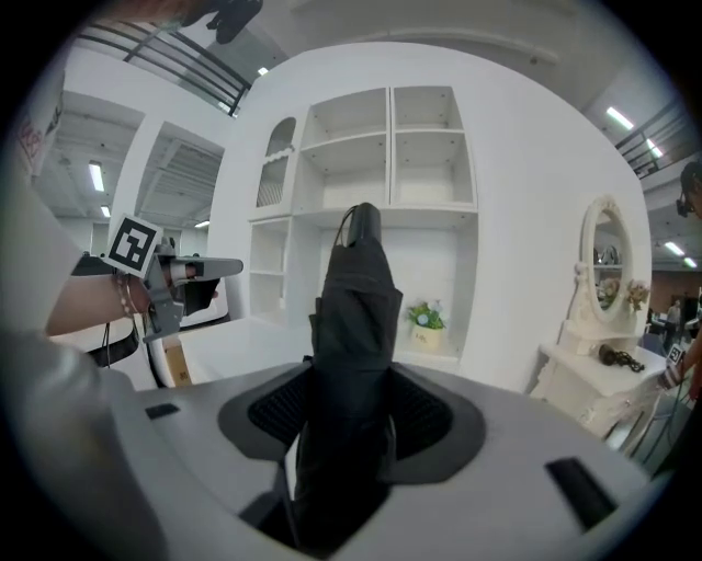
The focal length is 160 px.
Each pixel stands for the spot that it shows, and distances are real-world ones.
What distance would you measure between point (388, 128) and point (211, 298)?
761 millimetres

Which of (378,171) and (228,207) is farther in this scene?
(228,207)

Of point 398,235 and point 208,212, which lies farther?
point 208,212

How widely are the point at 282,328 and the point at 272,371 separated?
0.694 meters

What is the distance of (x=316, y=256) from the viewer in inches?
34.01

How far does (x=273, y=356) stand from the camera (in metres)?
0.477

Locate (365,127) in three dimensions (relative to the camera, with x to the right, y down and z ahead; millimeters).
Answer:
(74, -888, 748)

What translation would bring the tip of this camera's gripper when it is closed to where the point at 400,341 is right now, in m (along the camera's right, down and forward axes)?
(0.203, 0.194, 0.531)

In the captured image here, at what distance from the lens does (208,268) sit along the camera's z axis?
0.609ft

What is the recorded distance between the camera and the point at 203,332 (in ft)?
1.782

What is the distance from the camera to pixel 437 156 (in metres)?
0.570

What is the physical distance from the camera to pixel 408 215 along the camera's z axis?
554 mm

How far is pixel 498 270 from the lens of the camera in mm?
547

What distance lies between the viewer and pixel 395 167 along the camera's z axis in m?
0.498

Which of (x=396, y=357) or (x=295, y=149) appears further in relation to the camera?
(x=295, y=149)

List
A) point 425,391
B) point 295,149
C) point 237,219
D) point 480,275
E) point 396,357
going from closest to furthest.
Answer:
point 425,391 → point 480,275 → point 396,357 → point 295,149 → point 237,219

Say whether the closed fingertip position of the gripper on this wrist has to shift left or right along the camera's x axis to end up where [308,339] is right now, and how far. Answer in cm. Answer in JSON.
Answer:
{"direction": "left", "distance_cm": 17.1}

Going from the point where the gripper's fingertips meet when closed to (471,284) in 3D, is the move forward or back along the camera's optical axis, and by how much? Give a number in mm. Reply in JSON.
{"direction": "forward", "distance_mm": 368}

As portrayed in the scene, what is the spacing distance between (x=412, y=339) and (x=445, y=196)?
65.0cm

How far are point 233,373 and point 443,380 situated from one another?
511 millimetres

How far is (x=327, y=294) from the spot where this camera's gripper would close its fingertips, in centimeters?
4.5

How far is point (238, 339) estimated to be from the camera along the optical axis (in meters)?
0.550

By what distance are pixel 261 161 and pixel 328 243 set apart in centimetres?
58.8

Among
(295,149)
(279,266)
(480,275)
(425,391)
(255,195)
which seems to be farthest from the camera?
(279,266)

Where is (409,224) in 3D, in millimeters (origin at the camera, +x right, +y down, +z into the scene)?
(241, -243, 661)

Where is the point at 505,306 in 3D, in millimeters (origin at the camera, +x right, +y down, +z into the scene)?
(653, 108, 556)

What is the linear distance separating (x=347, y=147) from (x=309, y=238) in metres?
0.451
